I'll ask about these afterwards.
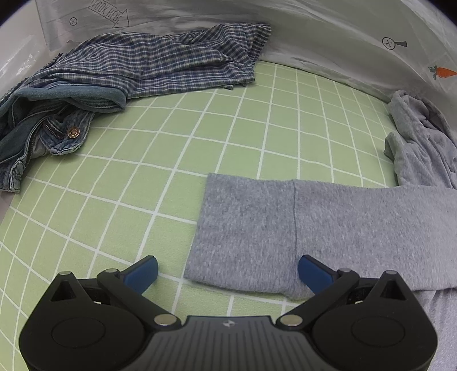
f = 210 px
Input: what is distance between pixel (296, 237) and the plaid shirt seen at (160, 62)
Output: Roughly 305 mm
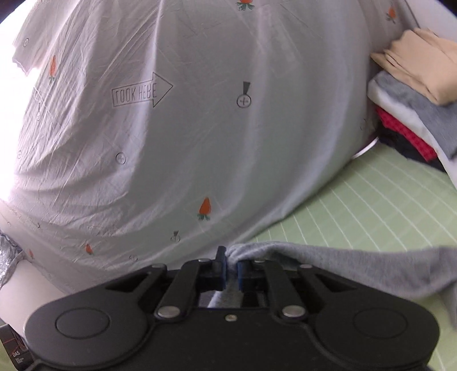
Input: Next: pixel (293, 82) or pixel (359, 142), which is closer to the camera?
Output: Pixel (293, 82)
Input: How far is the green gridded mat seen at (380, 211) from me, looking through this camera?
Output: Roughly 339 mm
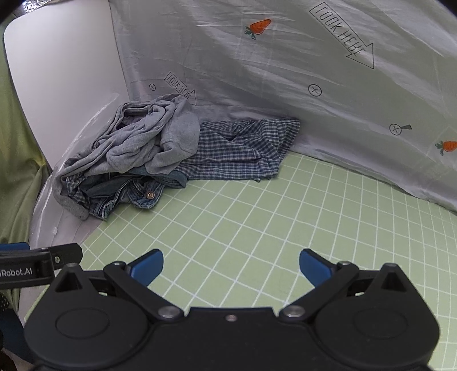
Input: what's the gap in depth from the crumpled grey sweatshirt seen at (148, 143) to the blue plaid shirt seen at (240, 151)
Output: Roughly 79 mm
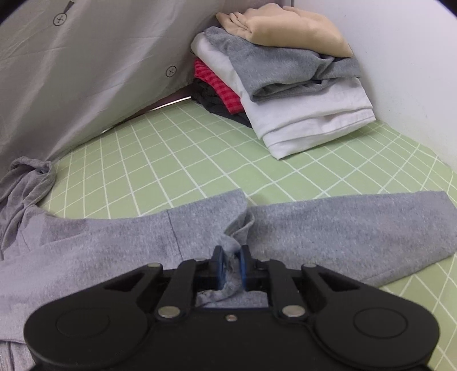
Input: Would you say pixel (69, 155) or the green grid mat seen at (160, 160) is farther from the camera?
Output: Pixel (69, 155)
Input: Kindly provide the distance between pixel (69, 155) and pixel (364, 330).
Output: Roughly 529 mm
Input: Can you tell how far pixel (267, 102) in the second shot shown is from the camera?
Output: Roughly 376 mm
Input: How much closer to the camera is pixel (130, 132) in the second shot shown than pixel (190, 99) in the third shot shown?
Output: 205 mm
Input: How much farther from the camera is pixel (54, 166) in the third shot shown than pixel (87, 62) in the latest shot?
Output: 131 mm
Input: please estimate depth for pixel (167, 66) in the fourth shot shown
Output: Roughly 371 mm
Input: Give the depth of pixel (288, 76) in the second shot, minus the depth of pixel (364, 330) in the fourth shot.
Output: 305 mm
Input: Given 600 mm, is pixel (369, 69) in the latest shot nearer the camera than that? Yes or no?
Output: Yes
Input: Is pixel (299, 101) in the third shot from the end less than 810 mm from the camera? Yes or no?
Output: Yes
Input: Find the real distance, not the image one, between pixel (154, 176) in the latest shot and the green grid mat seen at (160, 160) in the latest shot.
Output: Roughly 36 mm
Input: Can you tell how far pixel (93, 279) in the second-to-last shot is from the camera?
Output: Roughly 71 mm
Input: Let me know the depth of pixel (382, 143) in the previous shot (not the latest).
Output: Roughly 365 mm
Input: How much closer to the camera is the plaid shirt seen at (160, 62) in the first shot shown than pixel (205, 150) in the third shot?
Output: 208 mm
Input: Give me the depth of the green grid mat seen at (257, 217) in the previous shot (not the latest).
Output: Roughly 363 mm
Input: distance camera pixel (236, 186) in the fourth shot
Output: Roughly 249 mm
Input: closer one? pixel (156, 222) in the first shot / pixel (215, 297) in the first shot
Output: Pixel (215, 297) in the first shot
